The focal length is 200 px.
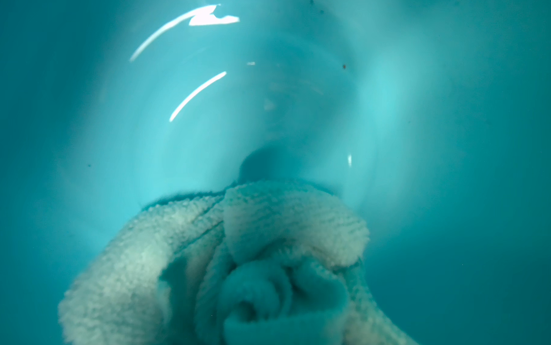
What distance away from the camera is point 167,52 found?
0.078 metres

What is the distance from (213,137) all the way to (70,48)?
54 millimetres

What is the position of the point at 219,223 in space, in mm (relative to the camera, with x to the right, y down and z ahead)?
(-24, 21, 87)

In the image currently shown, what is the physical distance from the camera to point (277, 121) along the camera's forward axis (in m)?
0.095

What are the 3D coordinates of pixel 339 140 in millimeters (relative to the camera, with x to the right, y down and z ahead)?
(30, -14, 95)

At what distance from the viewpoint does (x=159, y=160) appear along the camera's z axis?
95 mm

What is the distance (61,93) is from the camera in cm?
6.8

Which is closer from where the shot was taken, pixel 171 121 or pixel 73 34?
pixel 73 34

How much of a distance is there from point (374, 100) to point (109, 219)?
12.6 centimetres

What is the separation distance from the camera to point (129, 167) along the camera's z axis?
3.53 inches

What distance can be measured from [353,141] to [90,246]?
12.6cm

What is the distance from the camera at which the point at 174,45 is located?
0.253 feet

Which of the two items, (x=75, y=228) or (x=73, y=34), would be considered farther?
(x=75, y=228)

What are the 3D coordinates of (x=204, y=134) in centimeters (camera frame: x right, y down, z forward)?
(-3.4, -1.7, 9.6)

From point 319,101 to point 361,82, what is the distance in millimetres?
18

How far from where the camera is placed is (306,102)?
9.2 cm

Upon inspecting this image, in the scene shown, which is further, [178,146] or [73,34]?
[178,146]

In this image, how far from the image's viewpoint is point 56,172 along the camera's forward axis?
7.6 cm

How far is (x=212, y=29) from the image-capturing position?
0.255 ft

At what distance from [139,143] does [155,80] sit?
0.089 feet

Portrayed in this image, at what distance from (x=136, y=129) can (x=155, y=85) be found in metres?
0.020
